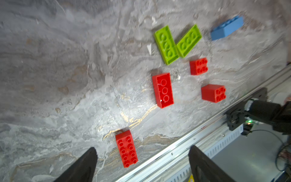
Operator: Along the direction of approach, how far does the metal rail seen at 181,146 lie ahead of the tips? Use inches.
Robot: 4.8 inches
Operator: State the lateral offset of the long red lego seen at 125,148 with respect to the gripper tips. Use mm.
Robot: 33 millimetres left
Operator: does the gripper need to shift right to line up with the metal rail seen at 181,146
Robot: yes
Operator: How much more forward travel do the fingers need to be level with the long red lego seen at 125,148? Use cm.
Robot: 7.1 centimetres
